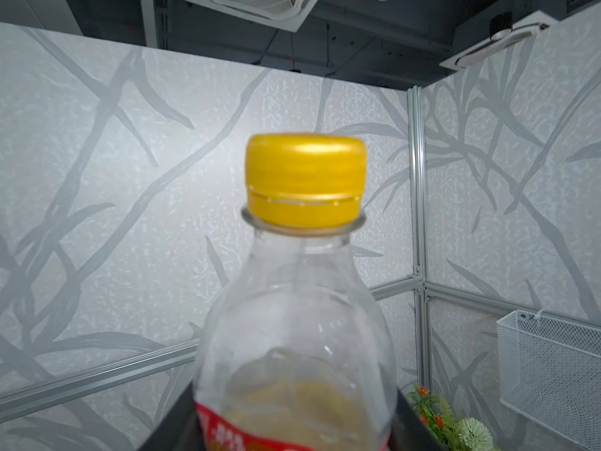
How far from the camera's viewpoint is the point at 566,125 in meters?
0.53

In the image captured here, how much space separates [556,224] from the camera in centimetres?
55.6

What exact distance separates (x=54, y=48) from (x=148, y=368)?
1.768 feet

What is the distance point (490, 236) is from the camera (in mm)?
665

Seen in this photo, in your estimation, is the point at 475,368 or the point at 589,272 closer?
the point at 589,272

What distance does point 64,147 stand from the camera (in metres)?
0.41

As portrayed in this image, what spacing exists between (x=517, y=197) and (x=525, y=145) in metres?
0.11

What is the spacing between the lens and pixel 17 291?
15.46 inches

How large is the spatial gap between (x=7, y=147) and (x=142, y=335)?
0.36m

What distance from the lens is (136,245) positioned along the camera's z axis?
18.56 inches

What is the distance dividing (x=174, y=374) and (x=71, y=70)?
21.85 inches

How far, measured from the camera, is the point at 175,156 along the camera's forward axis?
49.4 centimetres

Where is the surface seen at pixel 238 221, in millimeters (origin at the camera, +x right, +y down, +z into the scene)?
(-141, -9, 563)

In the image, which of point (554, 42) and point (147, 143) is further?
point (554, 42)

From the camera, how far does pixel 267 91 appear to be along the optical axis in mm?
577

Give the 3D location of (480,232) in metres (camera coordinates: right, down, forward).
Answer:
(0.474, 0.017, 0.685)

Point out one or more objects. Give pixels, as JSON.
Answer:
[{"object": "yellow cap", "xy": [305, 179]}, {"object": "upright clear bottle", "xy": [299, 312]}]
